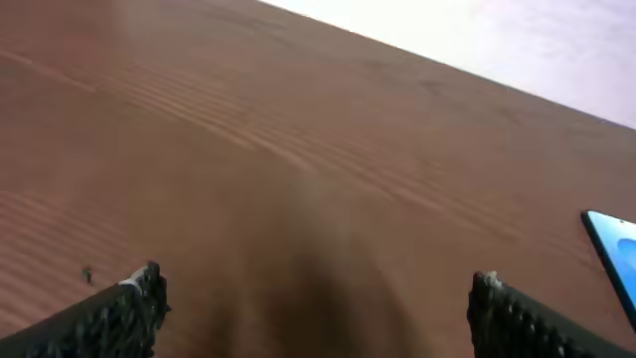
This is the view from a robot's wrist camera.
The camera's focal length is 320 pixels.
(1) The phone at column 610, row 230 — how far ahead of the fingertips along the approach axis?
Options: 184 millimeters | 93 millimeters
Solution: 184 millimeters
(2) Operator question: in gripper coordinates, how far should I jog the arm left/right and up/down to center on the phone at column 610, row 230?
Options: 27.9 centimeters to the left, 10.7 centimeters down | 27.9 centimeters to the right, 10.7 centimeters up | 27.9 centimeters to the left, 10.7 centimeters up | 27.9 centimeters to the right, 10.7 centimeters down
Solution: 27.9 centimeters to the right, 10.7 centimeters down
